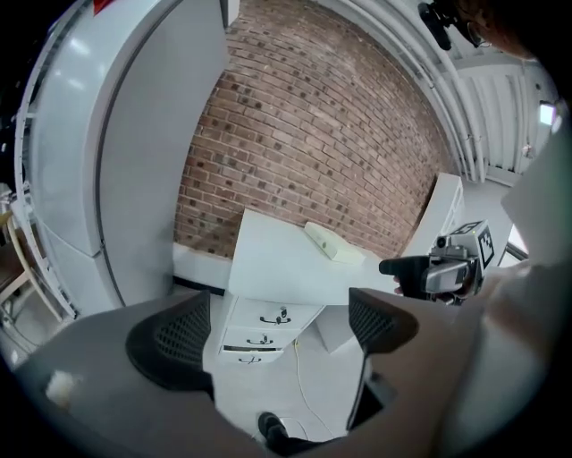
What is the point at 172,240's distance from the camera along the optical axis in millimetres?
720

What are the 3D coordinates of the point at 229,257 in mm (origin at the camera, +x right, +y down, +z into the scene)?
(-374, 222, 921)

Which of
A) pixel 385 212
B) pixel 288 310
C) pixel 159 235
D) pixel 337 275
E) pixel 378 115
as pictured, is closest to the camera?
pixel 288 310

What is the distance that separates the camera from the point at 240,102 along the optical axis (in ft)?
1.88

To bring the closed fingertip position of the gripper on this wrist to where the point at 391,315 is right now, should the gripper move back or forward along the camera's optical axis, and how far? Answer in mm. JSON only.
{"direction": "back", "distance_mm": 67}

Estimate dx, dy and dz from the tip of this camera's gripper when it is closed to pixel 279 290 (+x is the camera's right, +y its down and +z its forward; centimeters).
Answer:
(-1.4, 10.5, 20.7)

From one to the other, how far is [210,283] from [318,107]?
1.41 m

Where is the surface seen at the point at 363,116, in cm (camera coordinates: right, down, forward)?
(56.3, -75.6, 70.3)

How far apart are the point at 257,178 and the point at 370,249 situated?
47.46 inches

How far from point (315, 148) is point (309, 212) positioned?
0.41 m

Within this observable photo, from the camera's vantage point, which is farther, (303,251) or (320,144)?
(320,144)

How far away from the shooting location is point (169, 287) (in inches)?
30.88

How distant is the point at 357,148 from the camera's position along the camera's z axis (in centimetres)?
78.9

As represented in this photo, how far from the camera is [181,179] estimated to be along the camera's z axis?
2.192ft

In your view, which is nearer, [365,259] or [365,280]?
[365,280]

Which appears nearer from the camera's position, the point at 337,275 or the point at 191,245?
the point at 337,275

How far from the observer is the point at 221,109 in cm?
56.8

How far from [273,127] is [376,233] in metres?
1.21

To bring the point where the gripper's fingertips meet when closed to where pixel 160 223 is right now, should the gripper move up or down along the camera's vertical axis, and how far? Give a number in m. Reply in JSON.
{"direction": "up", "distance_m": 0.067}

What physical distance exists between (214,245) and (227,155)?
581 millimetres

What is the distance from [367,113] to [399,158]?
0.49m

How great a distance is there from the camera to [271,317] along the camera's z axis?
1.337 feet

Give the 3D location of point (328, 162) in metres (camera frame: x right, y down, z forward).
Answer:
(0.297, -0.405, 0.793)

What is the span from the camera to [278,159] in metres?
0.74

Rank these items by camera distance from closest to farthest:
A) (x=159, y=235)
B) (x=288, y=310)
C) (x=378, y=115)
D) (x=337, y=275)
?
(x=288, y=310) → (x=337, y=275) → (x=159, y=235) → (x=378, y=115)

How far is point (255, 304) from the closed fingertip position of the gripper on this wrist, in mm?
323

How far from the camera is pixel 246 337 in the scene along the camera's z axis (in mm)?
451
